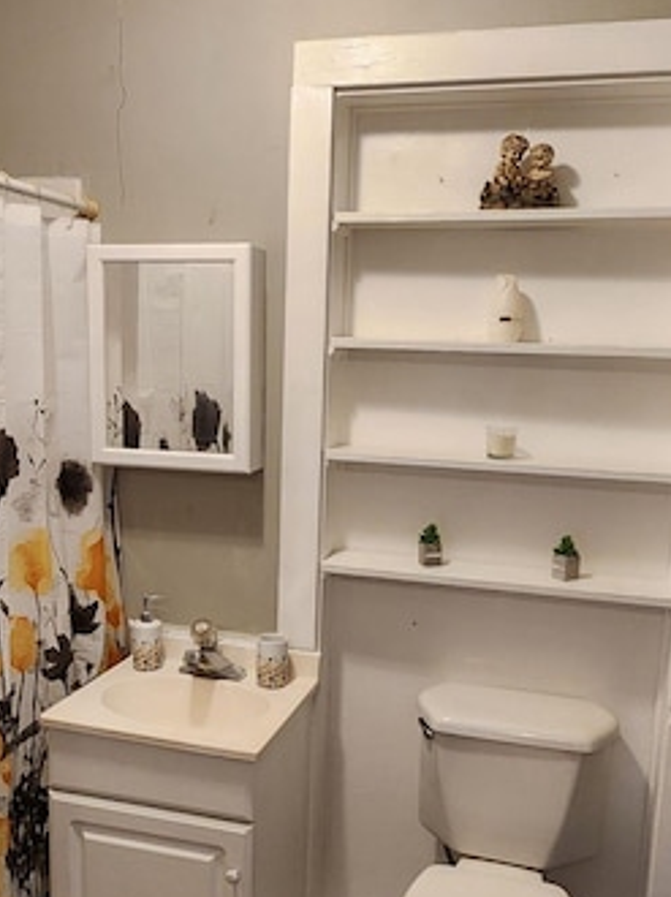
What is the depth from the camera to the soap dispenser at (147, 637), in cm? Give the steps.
Opposite edges: (145, 596), (148, 671)
Actual size parallel to the image plane: about 17.9 cm
Apparent size = sqrt((148 - 145)^2 + (671 - 596)^2) = 75 px
Focal length: about 920 px
Depth = focal length * actual size / apparent size = 920 * 17.9 / 75 = 219.6 cm
